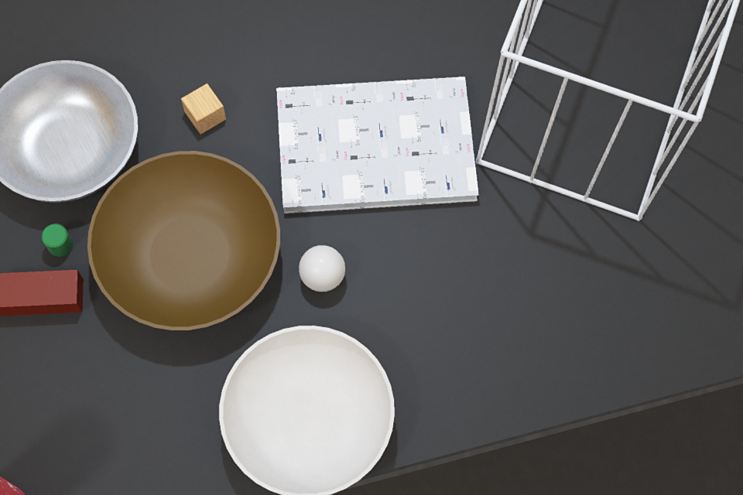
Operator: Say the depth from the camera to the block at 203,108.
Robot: 1.092 meters
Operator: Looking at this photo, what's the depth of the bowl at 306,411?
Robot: 1.021 meters
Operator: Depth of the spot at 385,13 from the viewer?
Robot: 1.160 meters
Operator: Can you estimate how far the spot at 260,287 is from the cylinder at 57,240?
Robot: 0.184 meters
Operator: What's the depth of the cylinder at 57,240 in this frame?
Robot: 1.048 meters
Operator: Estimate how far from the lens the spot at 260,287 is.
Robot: 1.019 meters
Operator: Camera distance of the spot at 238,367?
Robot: 1.004 meters
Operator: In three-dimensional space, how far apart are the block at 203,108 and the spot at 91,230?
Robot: 0.151 meters
